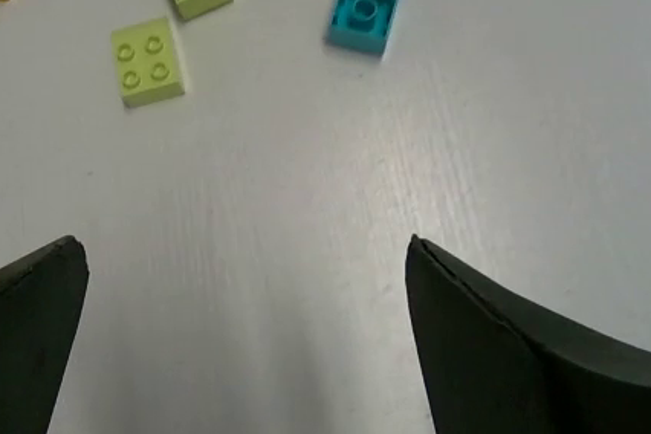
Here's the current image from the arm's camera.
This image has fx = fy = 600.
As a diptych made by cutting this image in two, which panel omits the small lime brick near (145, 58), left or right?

right

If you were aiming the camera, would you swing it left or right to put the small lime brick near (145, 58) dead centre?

left

